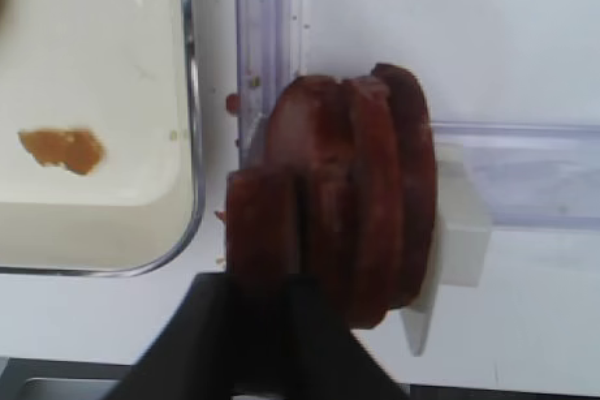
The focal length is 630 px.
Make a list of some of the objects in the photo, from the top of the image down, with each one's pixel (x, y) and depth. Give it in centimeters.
- brown food crumb: [233, 100], 18.9 cm
- brown food crumb: [78, 151], 19.8 cm
- white plastic part: [462, 235], 14.7 cm

